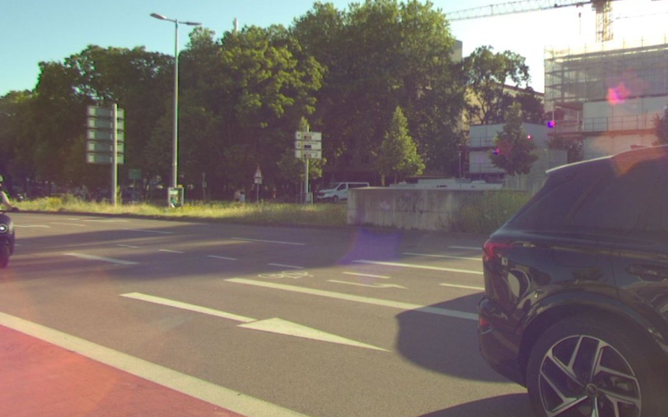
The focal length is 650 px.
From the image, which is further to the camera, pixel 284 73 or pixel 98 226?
pixel 284 73

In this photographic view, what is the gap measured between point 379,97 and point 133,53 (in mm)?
29636

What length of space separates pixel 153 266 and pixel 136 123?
2816 inches

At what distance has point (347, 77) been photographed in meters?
77.8

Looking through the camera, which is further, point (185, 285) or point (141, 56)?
point (141, 56)

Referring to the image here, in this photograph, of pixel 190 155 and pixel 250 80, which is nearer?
pixel 190 155

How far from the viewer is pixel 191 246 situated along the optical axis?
16294mm

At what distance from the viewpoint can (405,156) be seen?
131 ft

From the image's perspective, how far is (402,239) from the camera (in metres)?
16.1

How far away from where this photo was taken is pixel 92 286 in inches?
403

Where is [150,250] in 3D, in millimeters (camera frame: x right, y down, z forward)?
(-4042, 901, 15341)

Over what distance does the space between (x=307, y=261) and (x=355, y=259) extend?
909 mm

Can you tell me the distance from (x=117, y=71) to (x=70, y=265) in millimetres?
72942

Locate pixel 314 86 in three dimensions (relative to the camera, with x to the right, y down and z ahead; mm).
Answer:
(-1922, -11900, 65627)

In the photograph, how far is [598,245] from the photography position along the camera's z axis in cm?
315

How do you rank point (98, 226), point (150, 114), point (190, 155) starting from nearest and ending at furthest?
point (98, 226)
point (190, 155)
point (150, 114)

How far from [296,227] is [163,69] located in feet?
218

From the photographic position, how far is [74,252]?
1549 cm

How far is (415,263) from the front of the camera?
11.4m

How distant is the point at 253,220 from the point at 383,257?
10.8 m

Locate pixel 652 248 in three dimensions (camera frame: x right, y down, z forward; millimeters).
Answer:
(1541, 191, 2984)

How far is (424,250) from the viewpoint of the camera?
13448 mm

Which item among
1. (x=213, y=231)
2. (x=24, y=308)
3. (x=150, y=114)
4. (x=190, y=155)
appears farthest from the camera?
(x=150, y=114)
